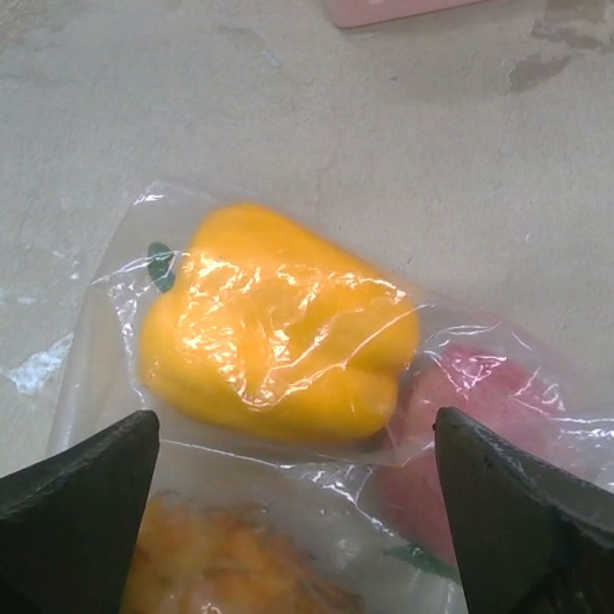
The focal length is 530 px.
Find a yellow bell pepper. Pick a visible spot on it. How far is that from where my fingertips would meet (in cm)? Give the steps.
Where the fingertips would meet: at (294, 420), depth ≈ 14.8 cm
Yellow bell pepper: at (279, 339), depth ≈ 15.6 cm
Forward = object depth - fingertip depth = 15.6 - 14.8 = 0.8 cm
Right of the fingertips ≈ -0.5 cm
Down from the fingertips ≈ -2.2 cm
Distance = sqrt(forward^2 + right^2 + down^2) = sqrt(0.8^2 + (-0.5)^2 + (-2.2)^2) = 2.4 cm
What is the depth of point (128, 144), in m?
0.22
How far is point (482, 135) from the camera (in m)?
0.23
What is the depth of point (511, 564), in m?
0.09
